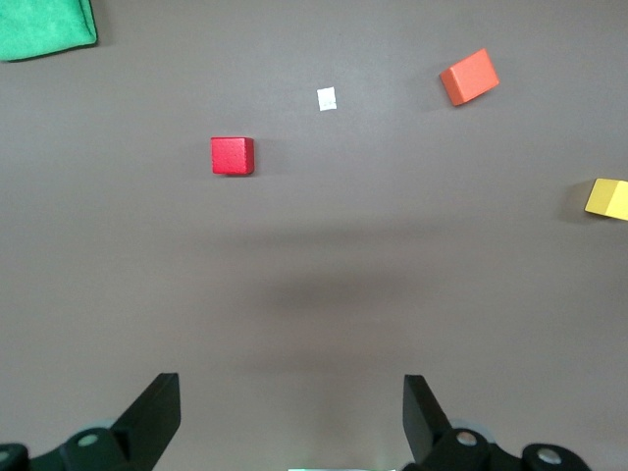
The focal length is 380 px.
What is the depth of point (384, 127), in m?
0.550
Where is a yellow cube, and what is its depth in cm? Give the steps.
Position in the image: (609, 193)
Endpoints: (606, 215), (613, 179)
Apparent size = √((613 − 606)² + (215 − 179)²) = 37 px
Real size ≈ 5.0 cm
Depth = focal length × real size / apparent size = 380 × 5.0 / 37 = 51.4 cm
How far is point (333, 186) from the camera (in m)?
0.573
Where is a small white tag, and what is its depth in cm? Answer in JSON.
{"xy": [326, 93], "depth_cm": 54.3}
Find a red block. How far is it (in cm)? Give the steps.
Position in the image: (232, 152)
Endpoints: (211, 155), (253, 155)
Apparent size = 253 − 211 = 42 px
Real size ≈ 5.8 cm
Depth = focal length × real size / apparent size = 380 × 5.8 / 42 = 52.5 cm
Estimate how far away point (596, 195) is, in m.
0.547
